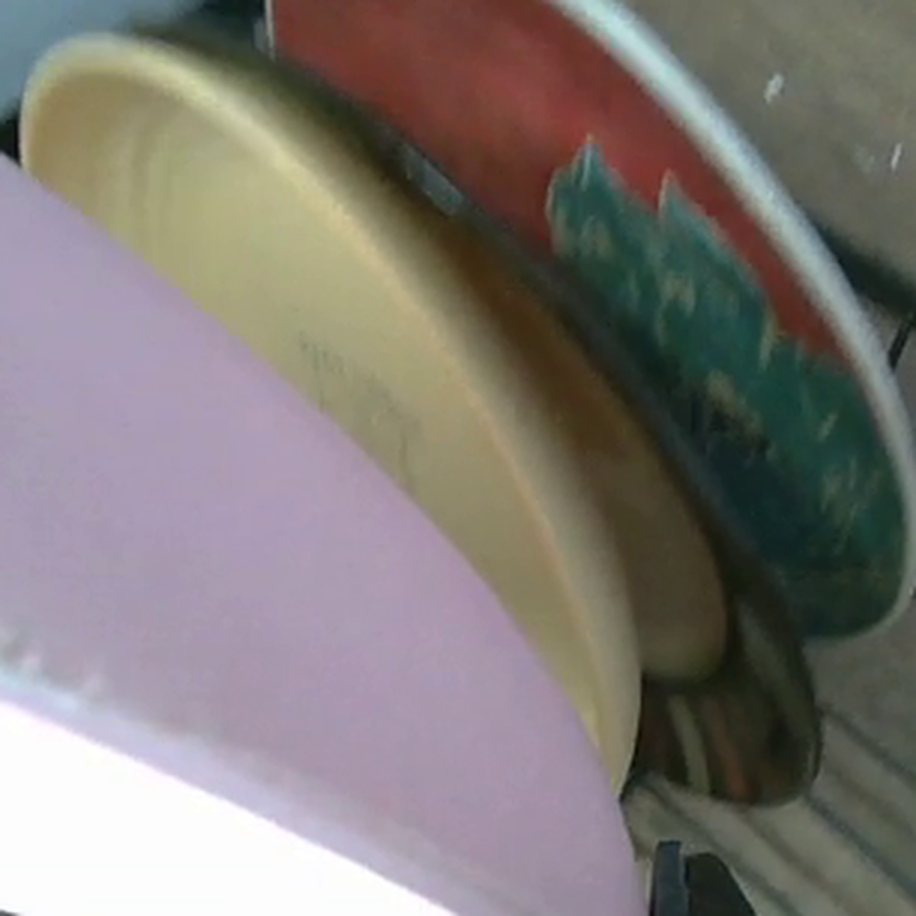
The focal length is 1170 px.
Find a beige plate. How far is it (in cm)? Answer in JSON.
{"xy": [208, 166], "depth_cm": 24.3}
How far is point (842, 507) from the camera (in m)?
0.257
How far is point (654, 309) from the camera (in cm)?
27.9
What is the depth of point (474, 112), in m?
0.273
